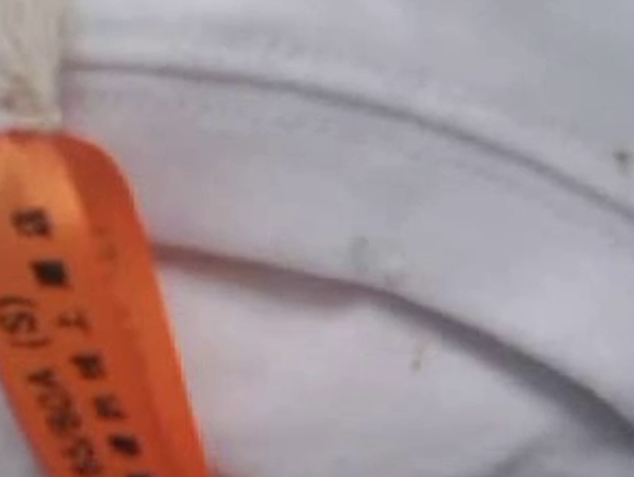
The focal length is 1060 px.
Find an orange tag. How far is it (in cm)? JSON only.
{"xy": [46, 242], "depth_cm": 9.2}
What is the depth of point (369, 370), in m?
0.114
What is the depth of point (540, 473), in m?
0.117
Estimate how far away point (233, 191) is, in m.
0.109
